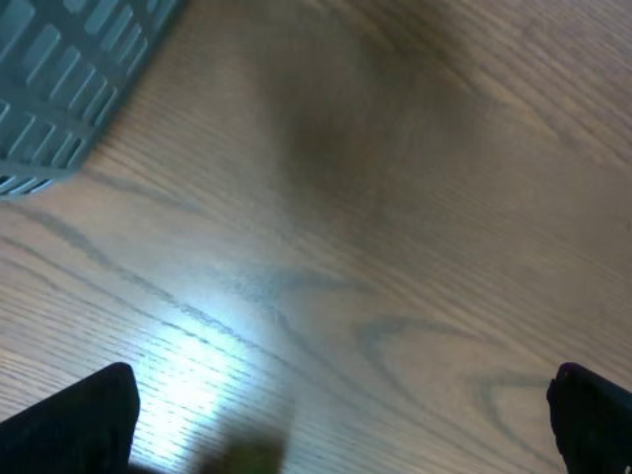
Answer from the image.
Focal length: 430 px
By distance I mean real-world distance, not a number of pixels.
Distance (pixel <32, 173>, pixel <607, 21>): 453 mm
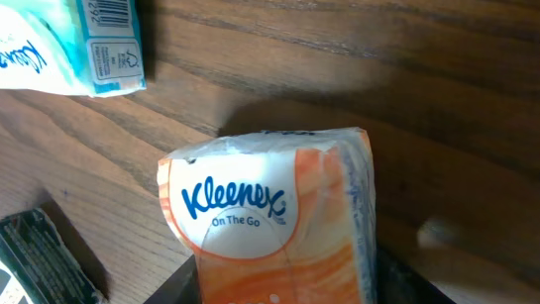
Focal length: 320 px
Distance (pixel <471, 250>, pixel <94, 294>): 166 mm
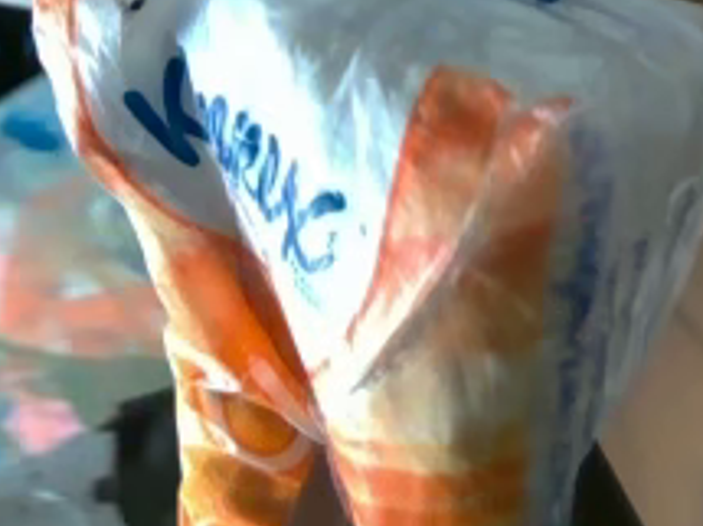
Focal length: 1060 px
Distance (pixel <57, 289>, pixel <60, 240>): 66 mm
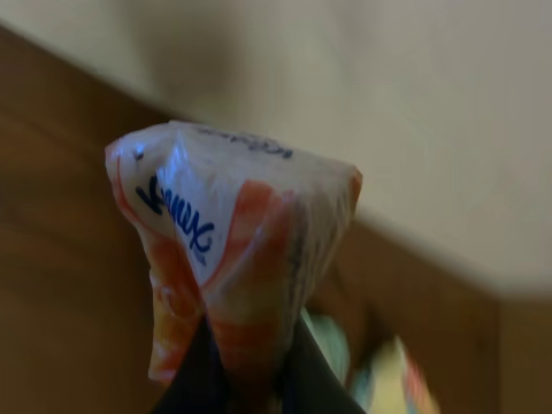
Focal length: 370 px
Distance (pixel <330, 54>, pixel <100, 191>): 183 mm
